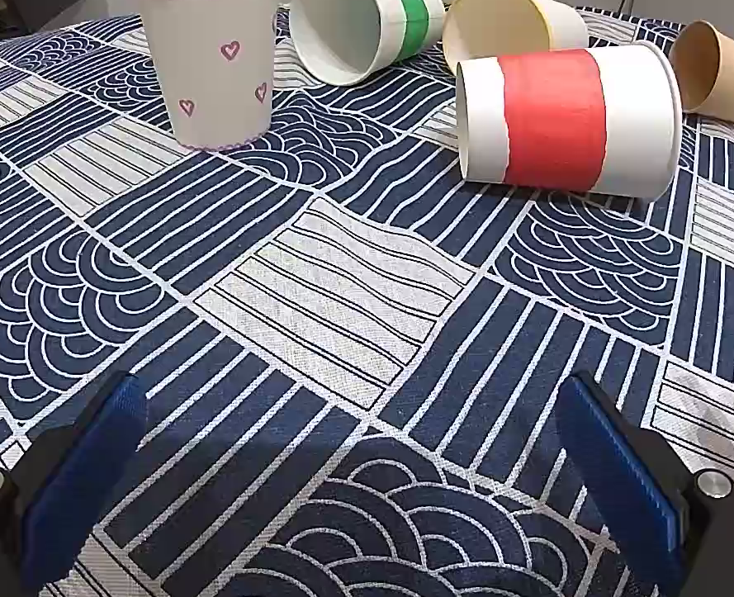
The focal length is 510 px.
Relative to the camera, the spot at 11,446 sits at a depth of 12.2 centimeters.
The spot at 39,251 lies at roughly 18.0 centimeters from the camera.
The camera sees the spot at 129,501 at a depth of 11.7 centimeters.
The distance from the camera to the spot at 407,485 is 12.7 centimeters.
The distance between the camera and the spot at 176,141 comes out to 24.1 centimeters.
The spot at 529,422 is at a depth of 14.0 centimeters.
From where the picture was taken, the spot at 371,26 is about 28.4 centimeters away.
